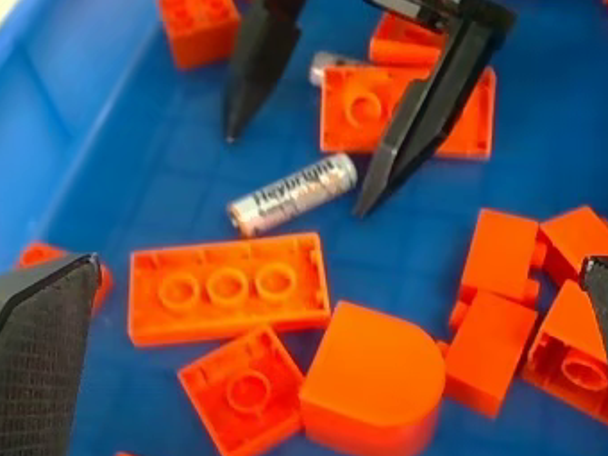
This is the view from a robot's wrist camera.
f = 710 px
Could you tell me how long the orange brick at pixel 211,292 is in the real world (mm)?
60 mm
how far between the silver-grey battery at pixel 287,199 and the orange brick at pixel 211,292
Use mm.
43 mm
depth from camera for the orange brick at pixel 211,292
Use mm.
211 mm
